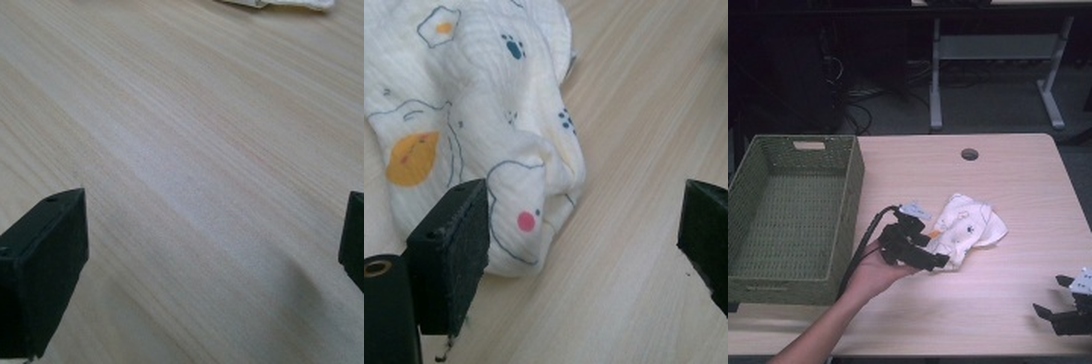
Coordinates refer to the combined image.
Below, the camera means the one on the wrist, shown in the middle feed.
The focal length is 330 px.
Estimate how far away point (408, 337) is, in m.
0.05
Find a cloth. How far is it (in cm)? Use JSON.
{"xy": [470, 97], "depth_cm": 14.8}
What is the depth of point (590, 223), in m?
0.20
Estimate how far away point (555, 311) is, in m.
0.17
